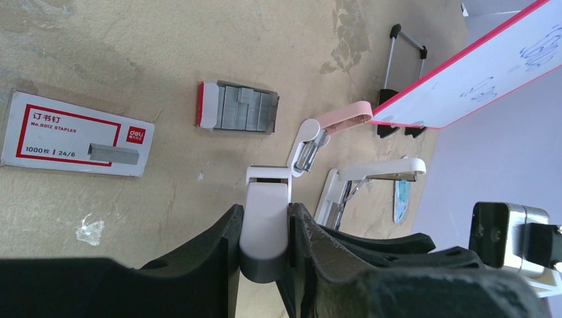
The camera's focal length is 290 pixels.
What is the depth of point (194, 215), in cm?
24.3
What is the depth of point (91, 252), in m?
0.188
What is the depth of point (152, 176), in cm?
20.8
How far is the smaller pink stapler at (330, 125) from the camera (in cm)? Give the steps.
Real size ~ 9.9 cm
Edge pixels: (287, 160), (361, 101)
Size in the image = sqrt((361 - 287)**2 + (160 - 101)**2) = 95 px
Depth = focal length * real size / size in the image = 290 * 9.9 / 95 = 30.2 cm
